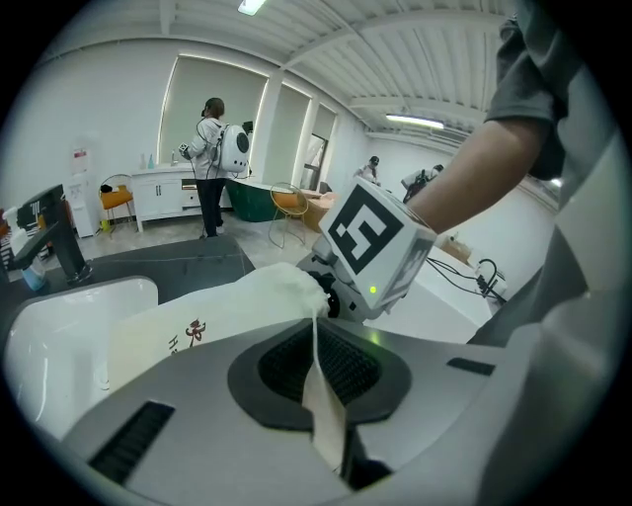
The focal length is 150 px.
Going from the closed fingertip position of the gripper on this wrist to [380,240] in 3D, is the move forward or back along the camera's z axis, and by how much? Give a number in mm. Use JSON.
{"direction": "back", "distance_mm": 20}

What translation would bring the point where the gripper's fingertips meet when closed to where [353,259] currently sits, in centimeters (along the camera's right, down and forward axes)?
(2.2, -4.4, 0.0)

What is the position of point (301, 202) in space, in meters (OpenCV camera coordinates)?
(-0.207, -0.803, 2.571)

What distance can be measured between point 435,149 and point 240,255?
15.282ft

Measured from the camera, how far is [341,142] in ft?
10.963

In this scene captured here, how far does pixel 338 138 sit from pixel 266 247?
3.315 metres

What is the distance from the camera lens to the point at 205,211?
4.369 feet

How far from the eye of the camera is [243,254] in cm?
32.1

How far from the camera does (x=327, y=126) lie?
3020mm

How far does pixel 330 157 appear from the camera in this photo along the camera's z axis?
11.156 ft

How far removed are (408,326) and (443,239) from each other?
316.4 cm

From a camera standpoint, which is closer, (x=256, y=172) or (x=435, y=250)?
(x=435, y=250)

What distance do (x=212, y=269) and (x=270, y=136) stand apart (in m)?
3.074

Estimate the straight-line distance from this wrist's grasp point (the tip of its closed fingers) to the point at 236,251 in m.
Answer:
0.288

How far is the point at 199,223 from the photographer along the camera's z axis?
1.861 meters

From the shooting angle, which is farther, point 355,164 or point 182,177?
point 355,164

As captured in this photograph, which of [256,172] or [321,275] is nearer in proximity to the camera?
[321,275]

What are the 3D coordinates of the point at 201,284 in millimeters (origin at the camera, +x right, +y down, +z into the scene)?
(-194, 65, 220)

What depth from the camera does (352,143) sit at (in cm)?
355.2

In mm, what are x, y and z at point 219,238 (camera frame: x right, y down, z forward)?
(-245, -22, 351)

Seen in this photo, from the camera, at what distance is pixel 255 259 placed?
1534 millimetres

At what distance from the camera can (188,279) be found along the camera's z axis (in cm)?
21.7

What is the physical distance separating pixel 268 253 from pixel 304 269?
62.24 inches

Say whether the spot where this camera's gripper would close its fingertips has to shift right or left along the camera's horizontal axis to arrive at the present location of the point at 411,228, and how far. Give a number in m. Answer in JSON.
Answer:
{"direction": "right", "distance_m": 0.048}

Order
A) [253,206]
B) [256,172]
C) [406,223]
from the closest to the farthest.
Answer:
[406,223] → [253,206] → [256,172]

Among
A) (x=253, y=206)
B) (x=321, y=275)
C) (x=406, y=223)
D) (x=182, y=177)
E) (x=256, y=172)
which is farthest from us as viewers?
(x=256, y=172)

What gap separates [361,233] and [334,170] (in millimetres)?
4159
